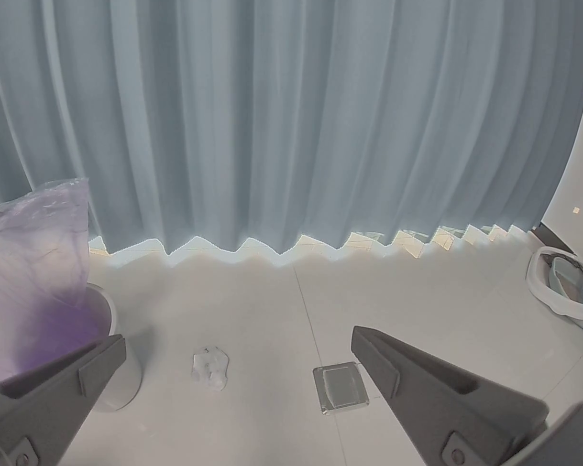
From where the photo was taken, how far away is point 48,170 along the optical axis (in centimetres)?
52.0

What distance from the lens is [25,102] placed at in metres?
0.38

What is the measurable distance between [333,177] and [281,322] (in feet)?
1.51

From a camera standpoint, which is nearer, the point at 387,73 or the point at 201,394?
the point at 201,394

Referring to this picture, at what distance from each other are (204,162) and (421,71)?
671mm

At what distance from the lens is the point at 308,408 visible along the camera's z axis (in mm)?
511

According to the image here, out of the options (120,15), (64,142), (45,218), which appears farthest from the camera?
(64,142)

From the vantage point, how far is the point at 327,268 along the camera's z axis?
0.88 metres

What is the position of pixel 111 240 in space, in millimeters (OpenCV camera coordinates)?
(-602, 32, 700)

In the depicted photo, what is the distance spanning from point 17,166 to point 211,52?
73.4cm

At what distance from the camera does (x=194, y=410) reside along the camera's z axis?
462 millimetres

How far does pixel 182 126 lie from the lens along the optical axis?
0.61 metres

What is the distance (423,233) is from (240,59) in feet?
2.91

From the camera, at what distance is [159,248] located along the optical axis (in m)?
0.84

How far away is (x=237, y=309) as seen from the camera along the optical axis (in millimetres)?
697

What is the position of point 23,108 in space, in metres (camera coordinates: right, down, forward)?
(-0.723, -0.343, 0.380)

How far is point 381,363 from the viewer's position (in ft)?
0.28

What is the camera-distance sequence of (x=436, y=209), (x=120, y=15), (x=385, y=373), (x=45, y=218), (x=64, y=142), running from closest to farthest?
(x=385, y=373) → (x=45, y=218) → (x=120, y=15) → (x=64, y=142) → (x=436, y=209)

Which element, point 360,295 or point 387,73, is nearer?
point 387,73

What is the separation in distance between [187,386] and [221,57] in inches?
30.42

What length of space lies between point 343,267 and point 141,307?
679 millimetres

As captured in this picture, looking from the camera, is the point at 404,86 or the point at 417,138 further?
the point at 417,138

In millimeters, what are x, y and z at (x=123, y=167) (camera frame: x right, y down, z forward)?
(-501, -198, 623)
